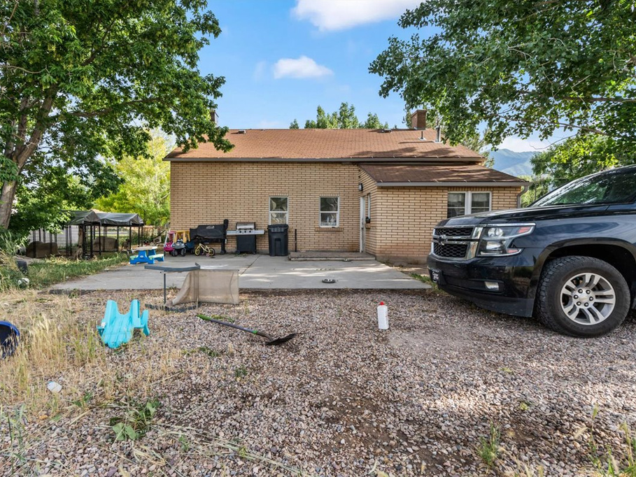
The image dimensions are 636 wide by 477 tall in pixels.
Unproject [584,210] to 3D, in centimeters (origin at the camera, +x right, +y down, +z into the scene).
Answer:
(286, -29, 350)

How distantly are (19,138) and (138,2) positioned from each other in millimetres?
4711

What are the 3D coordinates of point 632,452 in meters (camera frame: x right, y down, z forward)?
(1.64, 1.12, 1.71)

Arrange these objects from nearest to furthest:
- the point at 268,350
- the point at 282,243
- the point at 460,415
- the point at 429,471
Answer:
1. the point at 429,471
2. the point at 460,415
3. the point at 268,350
4. the point at 282,243

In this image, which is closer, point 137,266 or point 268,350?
point 268,350

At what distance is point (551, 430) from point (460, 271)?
2098 mm

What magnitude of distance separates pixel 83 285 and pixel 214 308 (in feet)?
10.8

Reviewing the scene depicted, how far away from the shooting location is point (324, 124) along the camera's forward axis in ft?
105

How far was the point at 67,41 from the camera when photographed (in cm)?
753

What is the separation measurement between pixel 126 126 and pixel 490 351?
13386 mm

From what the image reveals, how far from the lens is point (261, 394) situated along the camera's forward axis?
233cm

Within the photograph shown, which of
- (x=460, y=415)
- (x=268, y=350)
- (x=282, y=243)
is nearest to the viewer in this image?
(x=460, y=415)

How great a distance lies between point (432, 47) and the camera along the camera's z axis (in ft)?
32.7

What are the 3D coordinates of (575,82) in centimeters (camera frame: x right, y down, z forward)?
(645, -392, 819)

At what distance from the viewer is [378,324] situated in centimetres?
387

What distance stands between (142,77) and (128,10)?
5.38ft

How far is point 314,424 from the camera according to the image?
1.99 meters

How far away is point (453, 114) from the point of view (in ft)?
31.4

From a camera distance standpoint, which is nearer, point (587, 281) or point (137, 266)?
point (587, 281)

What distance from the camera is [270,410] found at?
2.13m

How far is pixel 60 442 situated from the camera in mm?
1831

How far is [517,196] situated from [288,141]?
30.3ft

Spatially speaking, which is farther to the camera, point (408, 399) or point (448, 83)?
point (448, 83)
